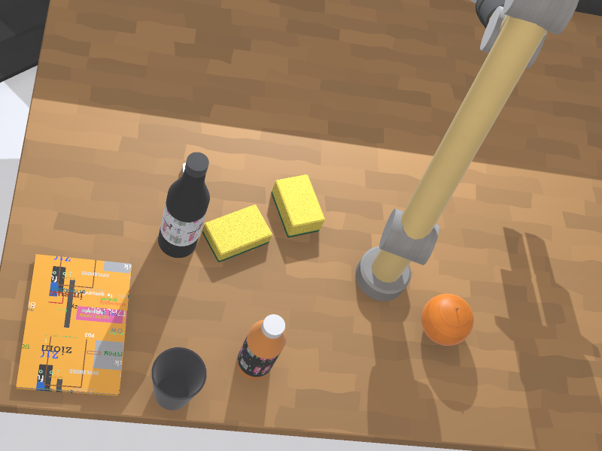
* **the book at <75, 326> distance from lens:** 1.35 meters
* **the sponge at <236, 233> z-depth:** 1.46 meters
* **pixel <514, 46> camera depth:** 1.14 meters
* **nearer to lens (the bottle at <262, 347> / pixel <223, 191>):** the bottle at <262, 347>
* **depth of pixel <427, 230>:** 1.35 meters
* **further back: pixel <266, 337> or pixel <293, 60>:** pixel <293, 60>
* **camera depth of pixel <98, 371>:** 1.33 meters
